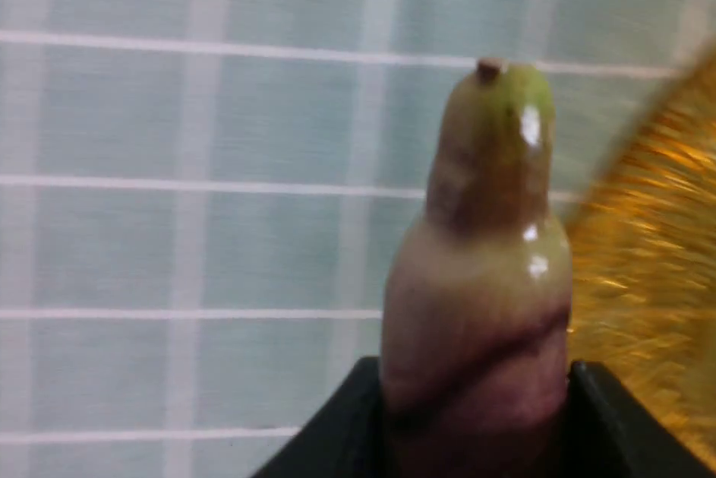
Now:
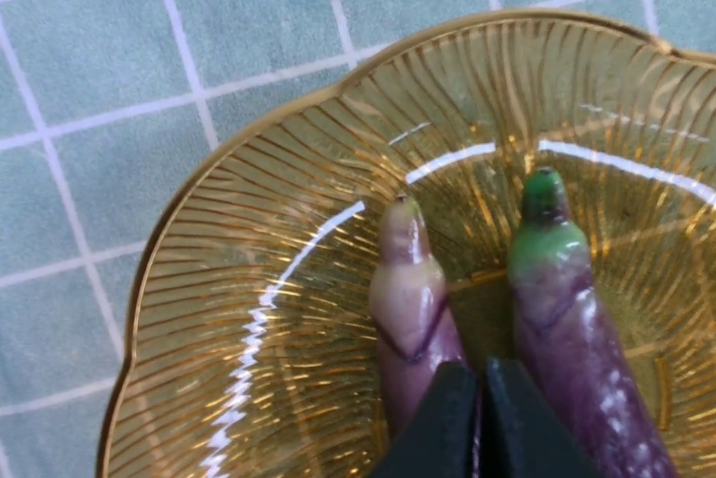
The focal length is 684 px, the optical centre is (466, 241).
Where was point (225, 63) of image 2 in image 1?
out of view
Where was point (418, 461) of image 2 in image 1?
on the gripper
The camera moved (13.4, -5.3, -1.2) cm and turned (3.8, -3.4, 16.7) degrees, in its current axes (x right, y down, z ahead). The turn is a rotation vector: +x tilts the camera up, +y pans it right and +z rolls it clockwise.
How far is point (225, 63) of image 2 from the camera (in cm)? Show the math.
Same point in image 1: out of view, so can't triangulate
Depth ~ 21.1 cm
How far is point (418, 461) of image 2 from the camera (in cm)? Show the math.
Same point in image 1: it moves with the camera, so can't triangulate
Depth ~ 8.2 cm
